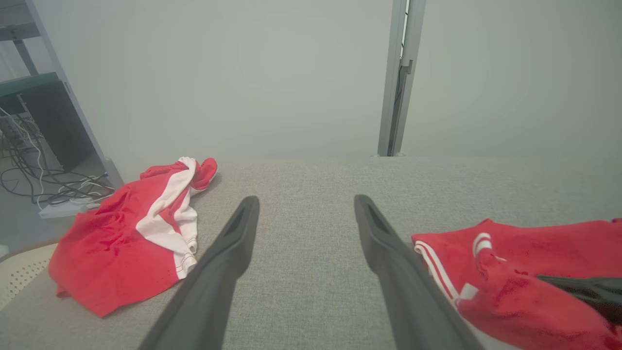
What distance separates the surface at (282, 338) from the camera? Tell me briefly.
Somewhere near 7.2 inches.
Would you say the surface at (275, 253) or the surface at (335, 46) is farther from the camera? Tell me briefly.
the surface at (335, 46)
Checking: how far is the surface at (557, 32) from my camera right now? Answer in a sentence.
Its depth is about 20.8 inches.
